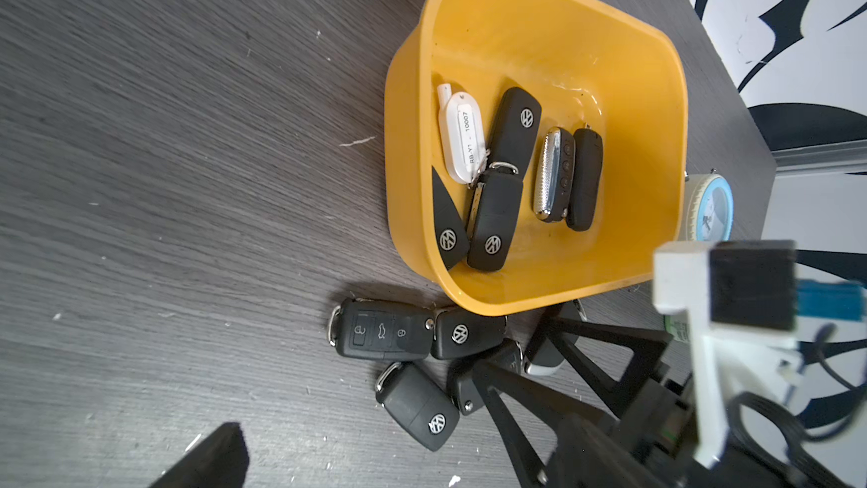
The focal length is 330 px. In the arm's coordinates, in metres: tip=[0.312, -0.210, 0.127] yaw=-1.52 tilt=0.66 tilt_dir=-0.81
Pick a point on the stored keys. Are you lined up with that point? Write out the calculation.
Stored keys: at (493, 213)
Going straight down, the gripper lands at: (297, 338)
Offset right in the image ≈ 0.121 m
Offset up in the image ≈ 0.069 m
Image right, in the arm's axes = (cos(yaw), sin(yaw)) = (cos(-1.52), sin(-1.52)) = (0.051, -0.999)
Image up, in the arm's axes = (-sin(yaw), cos(yaw)) = (0.999, 0.051)
Move = offset right × image right + offset up × image up = 0.121 × (0.051, -0.999) + 0.069 × (0.999, 0.051) = (0.075, -0.117) m
Target = tip + move = (0.312, -0.210) + (0.075, -0.117) = (0.387, -0.327) m
Length of the move = √(0.075² + (-0.117)²) = 0.139 m
Lined up (within 0.02 m)? 0.139 ≥ 0.02, so no
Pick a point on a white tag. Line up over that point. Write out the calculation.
White tag: at (462, 136)
Going straight down, the gripper lands at: (297, 338)
Offset right in the image ≈ 0.097 m
Offset up in the image ≈ 0.114 m
Image right, in the arm's axes = (cos(yaw), sin(yaw)) = (cos(-1.52), sin(-1.52)) = (0.051, -0.999)
Image up, in the arm's axes = (-sin(yaw), cos(yaw)) = (0.999, 0.051)
Move = offset right × image right + offset up × image up = 0.097 × (0.051, -0.999) + 0.114 × (0.999, 0.051) = (0.119, -0.091) m
Target = tip + move = (0.312, -0.210) + (0.119, -0.091) = (0.431, -0.301) m
Length of the move = √(0.119² + (-0.091)²) = 0.150 m
Lined up before the move (within 0.02 m)? 0.150 ≥ 0.02, so no
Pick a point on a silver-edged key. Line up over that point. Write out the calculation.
Silver-edged key: at (540, 366)
Going straight down, the gripper lands at: (297, 338)
Offset right in the image ≈ 0.198 m
Offset up in the image ≈ -0.048 m
Image right, in the arm's axes = (cos(yaw), sin(yaw)) = (cos(-1.52), sin(-1.52)) = (0.051, -0.999)
Image up, in the arm's axes = (-sin(yaw), cos(yaw)) = (0.999, 0.051)
Move = offset right × image right + offset up × image up = 0.198 × (0.051, -0.999) + (-0.048) × (0.999, 0.051) = (-0.038, -0.200) m
Target = tip + move = (0.312, -0.210) + (-0.038, -0.200) = (0.274, -0.410) m
Length of the move = √((-0.038)² + (-0.200)²) = 0.204 m
Lined up before the move (within 0.02 m)? 0.204 ≥ 0.02, so no
